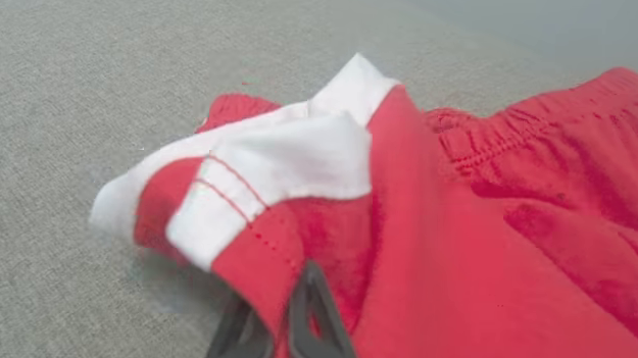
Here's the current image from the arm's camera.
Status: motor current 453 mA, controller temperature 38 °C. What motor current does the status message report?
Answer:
The reported motor current is 453 mA.
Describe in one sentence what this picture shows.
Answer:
A dark gripper is pinching the white-trimmed edge of a red piece of clothing that lies on a grey, textured surface.
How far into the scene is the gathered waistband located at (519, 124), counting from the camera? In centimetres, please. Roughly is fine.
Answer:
I'd say 19 cm.
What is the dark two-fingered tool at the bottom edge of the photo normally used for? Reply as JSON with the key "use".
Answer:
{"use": "gripping and holding objects"}
